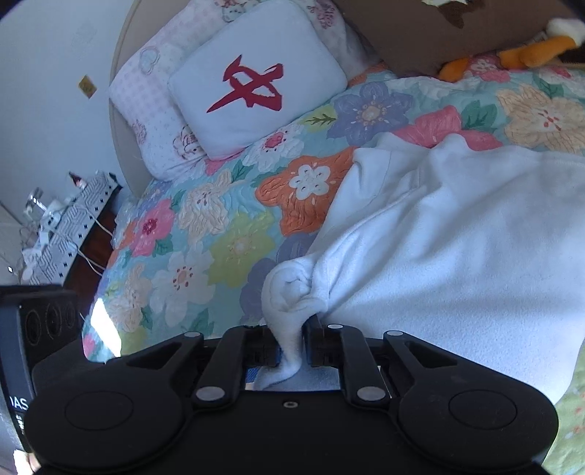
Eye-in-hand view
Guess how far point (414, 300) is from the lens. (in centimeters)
Approx. 13.8cm
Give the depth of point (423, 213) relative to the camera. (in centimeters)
Approx. 16.9cm
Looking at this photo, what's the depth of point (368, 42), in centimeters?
Approx. 41.2cm
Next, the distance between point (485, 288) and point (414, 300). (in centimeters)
Approx. 4.2cm
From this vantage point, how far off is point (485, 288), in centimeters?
Approx. 11.9cm
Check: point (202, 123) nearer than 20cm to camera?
No
